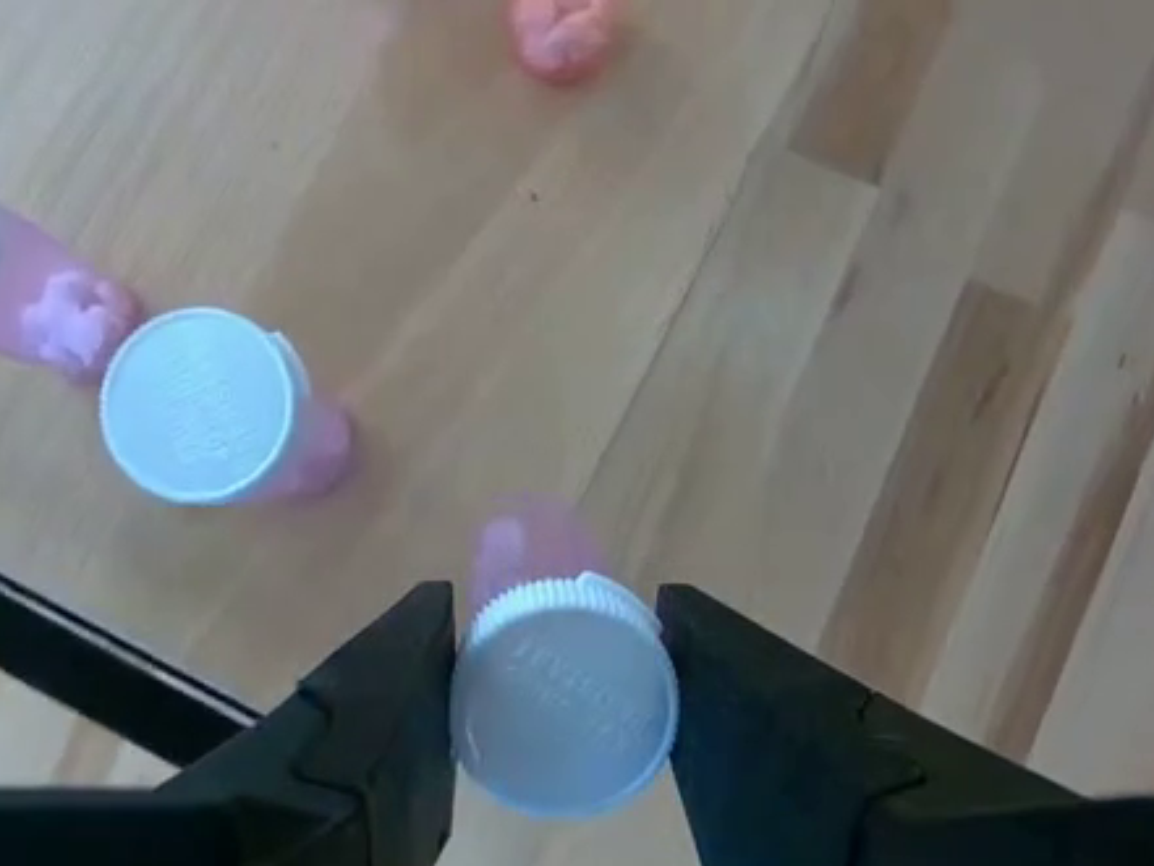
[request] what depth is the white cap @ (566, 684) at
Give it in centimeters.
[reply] 8.8 cm
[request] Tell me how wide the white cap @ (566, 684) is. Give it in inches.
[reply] 0.9 in
